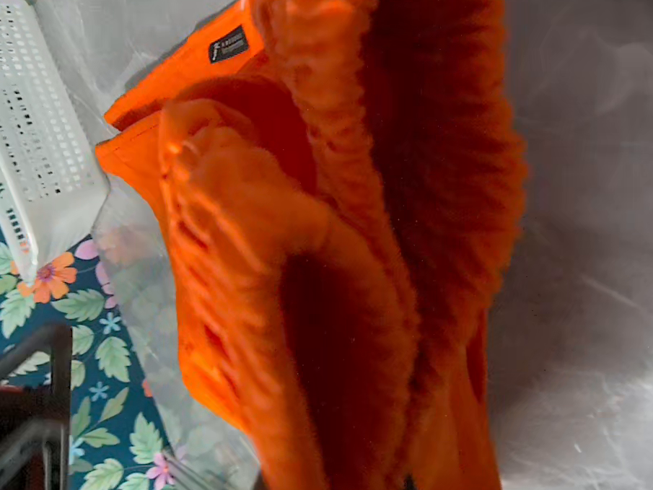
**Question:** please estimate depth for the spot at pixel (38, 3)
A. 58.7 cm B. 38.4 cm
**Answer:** A

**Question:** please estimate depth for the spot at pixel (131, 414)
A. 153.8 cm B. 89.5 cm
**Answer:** B

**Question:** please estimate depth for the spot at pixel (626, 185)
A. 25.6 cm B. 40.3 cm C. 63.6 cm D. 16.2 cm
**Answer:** D

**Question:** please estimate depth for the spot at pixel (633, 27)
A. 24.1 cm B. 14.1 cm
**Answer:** B

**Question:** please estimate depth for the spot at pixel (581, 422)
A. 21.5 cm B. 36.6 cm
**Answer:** A

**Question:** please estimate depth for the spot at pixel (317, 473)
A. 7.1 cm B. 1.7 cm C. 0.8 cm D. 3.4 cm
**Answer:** A

